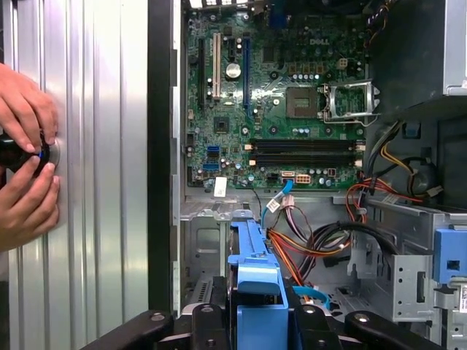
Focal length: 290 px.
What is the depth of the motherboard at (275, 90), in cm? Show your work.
True span ≈ 23.0 cm
Edges: (273, 187), (277, 18)
Span in the image = sqrt((277 - 273)^2 + (187 - 18)^2) = 169 px
Depth = focal length * true span / span in the image = 290 * 23.0 / 169 = 39.5 cm
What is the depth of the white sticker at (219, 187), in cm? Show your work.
True span ≈ 2.4 cm
Edges: (219, 197), (221, 177)
Span in the image = sqrt((221 - 219)^2 + (197 - 177)^2) = 20 px
Depth = focal length * true span / span in the image = 290 * 2.4 / 20 = 34.8 cm
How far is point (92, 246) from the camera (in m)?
0.426
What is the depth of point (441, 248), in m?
0.245
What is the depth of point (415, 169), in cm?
40.5
